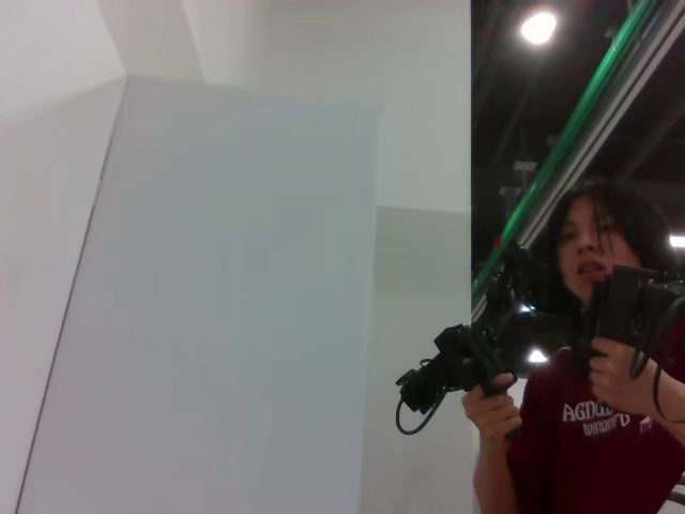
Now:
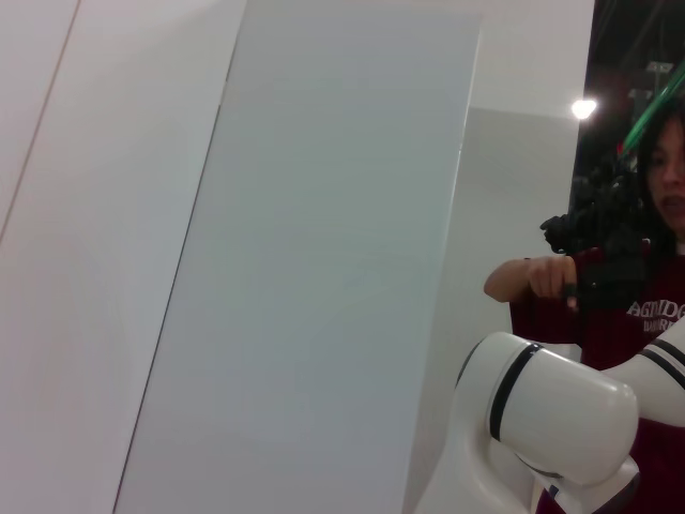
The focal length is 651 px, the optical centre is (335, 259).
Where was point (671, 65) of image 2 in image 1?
[535, 164]
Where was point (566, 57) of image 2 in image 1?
[452, 154]
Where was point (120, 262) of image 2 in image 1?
out of view
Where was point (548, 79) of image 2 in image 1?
[437, 176]
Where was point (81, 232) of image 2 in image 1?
out of view
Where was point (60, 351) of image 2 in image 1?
out of view
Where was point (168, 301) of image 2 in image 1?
[29, 453]
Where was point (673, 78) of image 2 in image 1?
[540, 175]
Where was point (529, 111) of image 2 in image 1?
[423, 207]
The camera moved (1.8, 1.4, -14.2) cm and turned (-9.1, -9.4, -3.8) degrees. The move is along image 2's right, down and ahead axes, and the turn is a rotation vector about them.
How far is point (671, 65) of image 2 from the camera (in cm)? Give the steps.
Same point in image 1: (535, 164)
Lens distortion: small
Without the rotation = (535, 164) rotated by (9.1, 9.4, 3.8) degrees = (680, 63)
Disparity in x = 680 - 671 = 9 px, too small to triangulate
Depth by eye ≈ 516.6 cm
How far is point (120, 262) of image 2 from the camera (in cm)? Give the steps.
Same point in image 1: out of view, so can't triangulate
Depth by eye ≈ 81.4 cm
